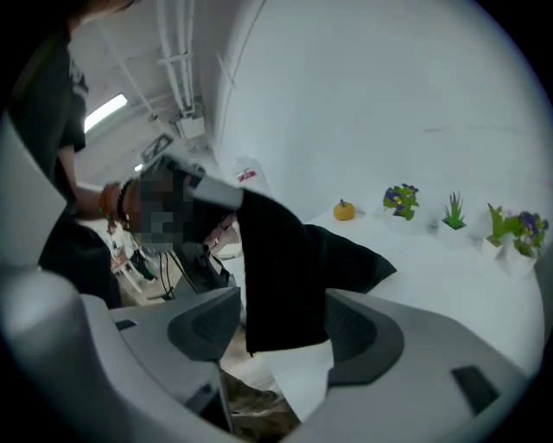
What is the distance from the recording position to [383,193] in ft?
1.398

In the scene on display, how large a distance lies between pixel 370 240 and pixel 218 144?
3592mm

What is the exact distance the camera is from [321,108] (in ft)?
1.514

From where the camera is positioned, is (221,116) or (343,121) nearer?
(343,121)

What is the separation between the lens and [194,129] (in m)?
2.482

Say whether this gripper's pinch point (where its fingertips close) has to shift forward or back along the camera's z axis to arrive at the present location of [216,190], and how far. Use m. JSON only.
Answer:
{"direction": "forward", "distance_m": 0.028}

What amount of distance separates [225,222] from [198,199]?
1.80 inches

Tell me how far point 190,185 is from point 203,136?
16.632ft

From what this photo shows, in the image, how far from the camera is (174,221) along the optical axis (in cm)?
14.1

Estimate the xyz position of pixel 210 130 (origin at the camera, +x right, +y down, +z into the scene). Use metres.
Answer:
(-1.836, -2.544, 2.850)

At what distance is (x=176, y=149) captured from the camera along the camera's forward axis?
5.23 inches

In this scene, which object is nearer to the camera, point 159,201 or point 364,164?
point 159,201

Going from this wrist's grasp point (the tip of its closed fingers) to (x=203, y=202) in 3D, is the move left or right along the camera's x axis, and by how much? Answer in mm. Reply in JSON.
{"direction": "left", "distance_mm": 79}

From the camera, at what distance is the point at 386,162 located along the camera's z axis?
361 millimetres

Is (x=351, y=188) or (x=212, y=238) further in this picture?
(x=351, y=188)

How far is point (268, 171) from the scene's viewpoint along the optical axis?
4.036ft

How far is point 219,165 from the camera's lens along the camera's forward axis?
13.278ft

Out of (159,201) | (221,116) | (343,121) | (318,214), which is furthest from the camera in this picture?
(221,116)

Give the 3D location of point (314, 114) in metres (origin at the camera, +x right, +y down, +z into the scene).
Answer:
(0.175, -0.533, 0.513)

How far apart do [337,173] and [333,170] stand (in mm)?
26

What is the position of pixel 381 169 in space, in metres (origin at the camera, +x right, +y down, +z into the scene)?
(0.386, -0.205, 0.391)

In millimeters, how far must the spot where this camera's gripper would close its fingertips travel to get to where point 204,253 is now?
1039

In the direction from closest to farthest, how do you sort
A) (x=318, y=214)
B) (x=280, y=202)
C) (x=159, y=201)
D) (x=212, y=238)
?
(x=159, y=201) < (x=212, y=238) < (x=318, y=214) < (x=280, y=202)

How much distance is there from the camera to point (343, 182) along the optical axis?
1.889ft

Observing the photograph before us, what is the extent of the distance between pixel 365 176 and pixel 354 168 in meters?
0.062

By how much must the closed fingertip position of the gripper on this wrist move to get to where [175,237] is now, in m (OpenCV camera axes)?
(-0.135, -0.034, 0.047)

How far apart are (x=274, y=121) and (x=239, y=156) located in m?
1.176
